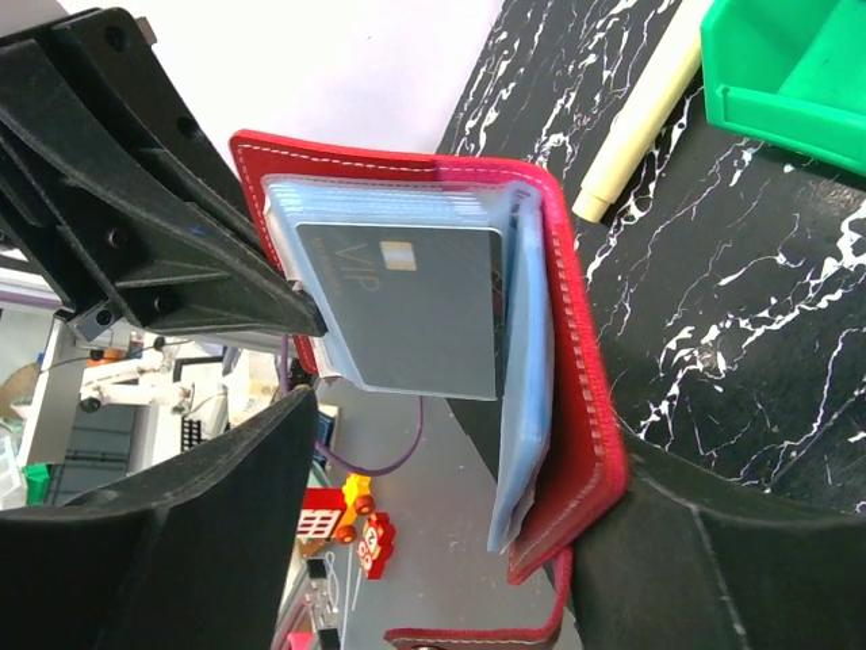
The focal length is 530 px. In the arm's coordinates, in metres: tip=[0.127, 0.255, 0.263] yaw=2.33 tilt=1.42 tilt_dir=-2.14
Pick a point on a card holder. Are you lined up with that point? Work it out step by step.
Card holder: pixel (582, 481)
Where the gripper would land if lowered straight down: (840, 476)
Gap right in the picture ≈ 0.061 m (as if seen from straight overhead; perspective puts the point's pixel left of the landing spot)
Gap up in the picture ≈ -0.030 m
Picture right, in the arm's axes = (cos(yaw), sin(yaw)) = (cos(2.33), sin(2.33)) = (-0.688, 0.725)
Picture up, in the arm's axes = (-sin(yaw), cos(yaw)) = (-0.725, -0.688)
Move = gap right · picture right + gap up · picture up = 0.061 · (-0.688, 0.725) + (-0.030) · (-0.725, -0.688) = (-0.020, 0.065) m
Target = tip + move = (0.127, 0.255) + (-0.020, 0.065) = (0.107, 0.320) m
Distance to move = √((-0.020)² + 0.065²) = 0.068 m
Lined up (within 0.02 m)? 0.068 ≥ 0.02, so no
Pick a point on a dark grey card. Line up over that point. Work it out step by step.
Dark grey card: pixel (413, 294)
Where the gripper would land if lowered straight down: (840, 476)
Gap right in the picture ≈ 0.010 m (as if seen from straight overhead; perspective puts the point's pixel left of the landing spot)
Gap up in the picture ≈ 0.026 m
Picture right, in the arm's axes = (cos(yaw), sin(yaw)) = (cos(2.33), sin(2.33)) = (-0.688, 0.725)
Picture up, in the arm's axes = (-sin(yaw), cos(yaw)) = (-0.725, -0.688)
Move = gap right · picture right + gap up · picture up = 0.010 · (-0.688, 0.725) + 0.026 · (-0.725, -0.688) = (-0.026, -0.011) m
Target = tip + move = (0.127, 0.255) + (-0.026, -0.011) = (0.101, 0.244) m
Distance to move = √((-0.026)² + (-0.011)²) = 0.028 m
Lined up before moving (within 0.02 m)? 0.028 ≥ 0.02, so no
